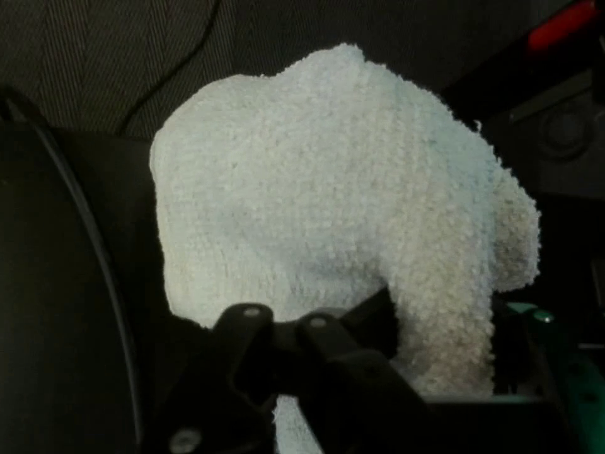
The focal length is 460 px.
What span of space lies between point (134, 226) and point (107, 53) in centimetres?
83.4

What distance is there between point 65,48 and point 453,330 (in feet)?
3.494

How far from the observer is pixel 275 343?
0.120 metres

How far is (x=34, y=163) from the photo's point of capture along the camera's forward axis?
0.287 m

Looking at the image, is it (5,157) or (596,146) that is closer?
(5,157)

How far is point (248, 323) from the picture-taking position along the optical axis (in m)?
0.118

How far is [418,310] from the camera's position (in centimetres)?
12.8

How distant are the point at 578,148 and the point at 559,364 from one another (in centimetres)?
142.3

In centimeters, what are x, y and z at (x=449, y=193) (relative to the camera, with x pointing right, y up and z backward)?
(4.1, 0.9, -12.8)

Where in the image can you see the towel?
(324, 176)

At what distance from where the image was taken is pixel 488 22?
1231mm

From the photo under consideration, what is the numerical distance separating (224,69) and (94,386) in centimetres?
88.7

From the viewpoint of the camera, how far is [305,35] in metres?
1.102

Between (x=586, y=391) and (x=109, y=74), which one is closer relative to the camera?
(x=586, y=391)

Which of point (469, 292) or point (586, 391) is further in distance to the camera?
point (469, 292)

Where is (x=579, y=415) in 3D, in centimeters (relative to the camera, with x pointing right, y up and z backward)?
(5.0, -3.4, -8.0)

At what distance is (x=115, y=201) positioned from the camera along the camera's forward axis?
295 millimetres

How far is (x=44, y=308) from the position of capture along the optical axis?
0.285 meters
